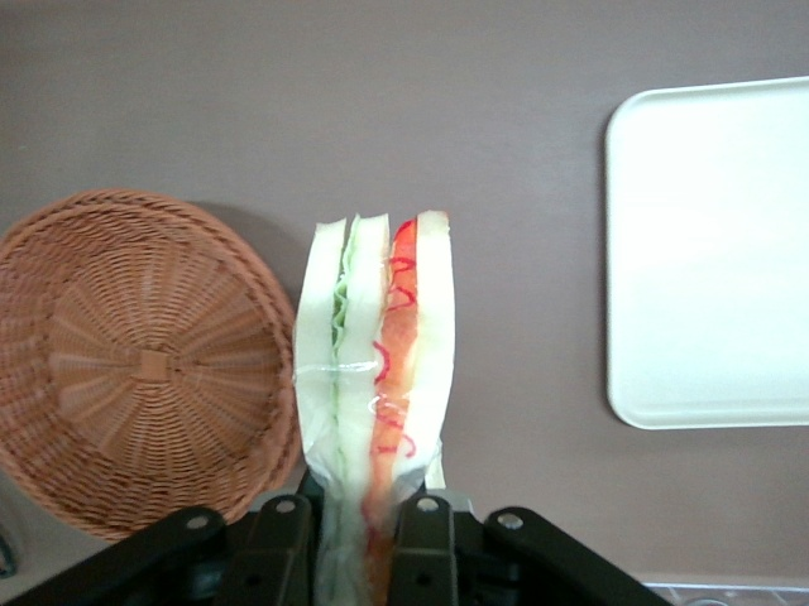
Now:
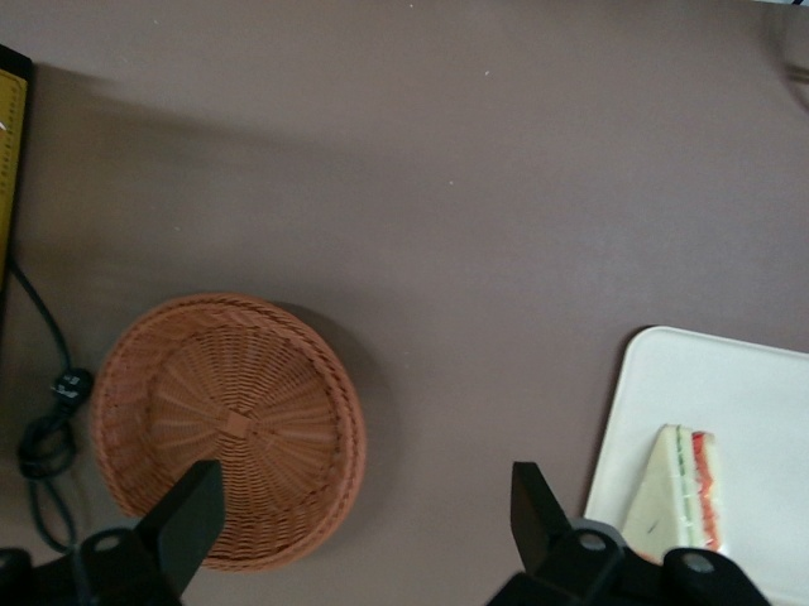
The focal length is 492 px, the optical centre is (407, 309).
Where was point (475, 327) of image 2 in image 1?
[411, 166]
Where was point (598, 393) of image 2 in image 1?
[587, 208]
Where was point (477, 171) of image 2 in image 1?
out of view
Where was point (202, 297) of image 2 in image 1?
[53, 205]
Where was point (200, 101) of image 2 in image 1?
out of view
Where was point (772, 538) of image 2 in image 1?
out of view
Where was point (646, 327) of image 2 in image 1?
[622, 102]
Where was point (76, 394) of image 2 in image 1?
out of view
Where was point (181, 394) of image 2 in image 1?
[81, 348]
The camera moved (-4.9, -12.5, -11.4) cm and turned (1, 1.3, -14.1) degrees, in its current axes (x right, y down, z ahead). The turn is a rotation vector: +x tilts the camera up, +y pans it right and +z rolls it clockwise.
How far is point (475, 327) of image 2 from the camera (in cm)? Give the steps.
Match in image 1: (411, 166)
Lens distortion: small
With the camera's turn undone = (411, 166) rotated by (-1, -1.3, 14.1) degrees = (433, 179)
Disparity in y = 179 - 327 = -148 px
Pixels from centre = 179 - 309 = -130 px
Depth = (focal length · move down - pixels from centre · move ahead) / disparity = (492 · (-12.5) - (-130) · (-11.4)) / (-148) = (-6150 - 1482) / (-148) = -7632 / (-148) = 51.6 cm
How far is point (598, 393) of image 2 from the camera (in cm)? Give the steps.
Match in image 1: (587, 208)
Lens distortion: small
With the camera's turn undone = (587, 208) rotated by (-1, -1.3, 14.1) degrees = (592, 263)
Disparity in y = 263 - 393 = -130 px
Pixels from centre = 263 - 309 = -46 px
Depth = (focal length · move down - pixels from centre · move ahead) / disparity = (492 · (-12.5) - (-46) · (-11.4)) / (-130) = (-6150 - 524.4) / (-130) = -6674.4 / (-130) = 51.3 cm
